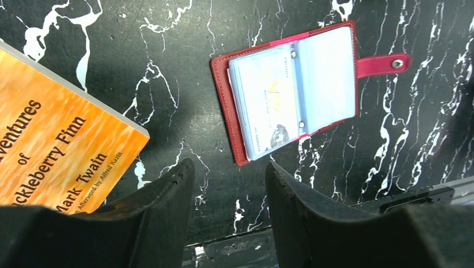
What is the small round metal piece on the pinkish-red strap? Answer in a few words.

A snap button

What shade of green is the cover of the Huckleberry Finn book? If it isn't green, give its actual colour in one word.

Orange

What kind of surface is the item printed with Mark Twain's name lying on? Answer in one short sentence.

It is lying on a black surface with white marble-like veins.

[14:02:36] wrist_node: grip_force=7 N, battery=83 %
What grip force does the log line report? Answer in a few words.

7 N

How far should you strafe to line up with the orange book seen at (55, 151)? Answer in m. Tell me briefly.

I'd say 0.112 metres left.

